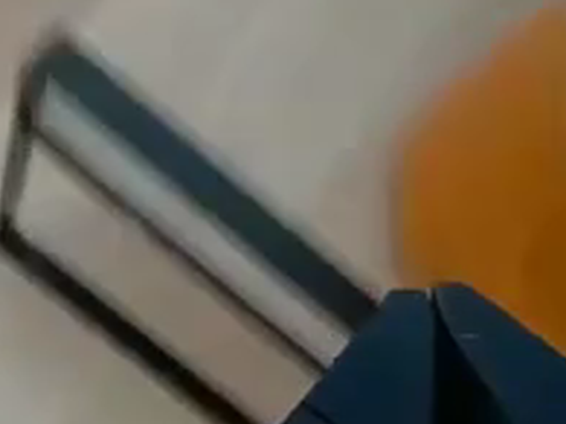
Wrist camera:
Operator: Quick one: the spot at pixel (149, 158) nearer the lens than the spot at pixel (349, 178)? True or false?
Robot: True
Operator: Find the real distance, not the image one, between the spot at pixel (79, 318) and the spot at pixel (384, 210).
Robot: 156 millimeters
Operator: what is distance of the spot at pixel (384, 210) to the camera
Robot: 250 millimeters
